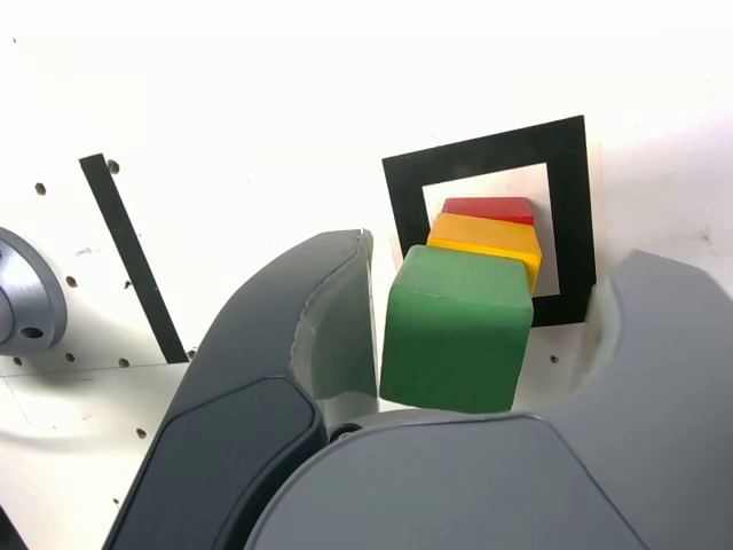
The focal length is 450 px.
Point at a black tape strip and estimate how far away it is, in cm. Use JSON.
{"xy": [95, 169], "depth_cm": 28.0}
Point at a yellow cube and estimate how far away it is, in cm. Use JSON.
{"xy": [479, 235], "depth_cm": 17.1}
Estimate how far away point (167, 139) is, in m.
0.260
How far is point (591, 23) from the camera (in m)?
0.191
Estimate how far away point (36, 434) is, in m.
0.398
